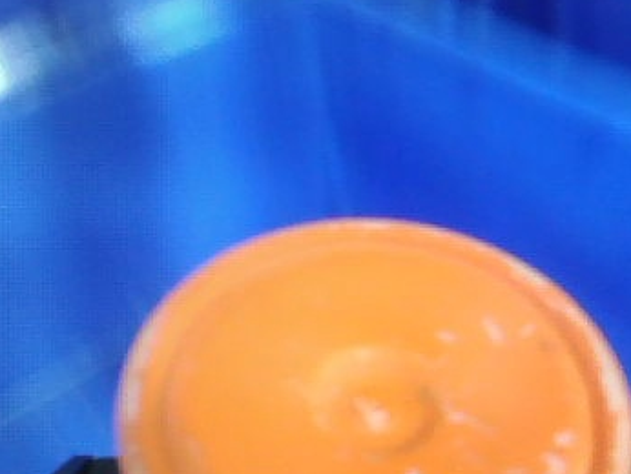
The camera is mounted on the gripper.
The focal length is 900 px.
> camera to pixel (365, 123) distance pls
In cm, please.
Depth: 42.9 centimetres.
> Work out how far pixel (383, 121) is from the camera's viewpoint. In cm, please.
Its depth is about 41.5 centimetres.
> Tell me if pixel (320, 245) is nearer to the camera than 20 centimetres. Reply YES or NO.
YES.
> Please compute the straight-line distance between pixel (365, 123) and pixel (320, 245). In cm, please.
Best guess: 33.2 centimetres.
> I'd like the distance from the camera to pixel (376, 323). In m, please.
Close to 0.093 metres.
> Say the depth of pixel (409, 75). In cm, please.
The depth is 38.2 centimetres.
